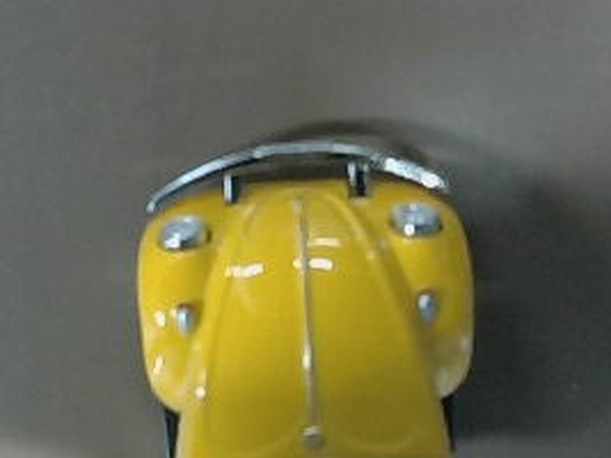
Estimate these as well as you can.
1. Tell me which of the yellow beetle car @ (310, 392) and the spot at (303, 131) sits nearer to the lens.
The yellow beetle car @ (310, 392)
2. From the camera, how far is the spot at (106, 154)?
16.4 centimeters
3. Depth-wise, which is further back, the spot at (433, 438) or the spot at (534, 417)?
The spot at (534, 417)
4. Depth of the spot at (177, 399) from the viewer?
14.4 centimeters
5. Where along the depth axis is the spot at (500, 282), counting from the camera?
17.3 centimeters
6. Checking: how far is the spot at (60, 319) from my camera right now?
17.1 centimeters
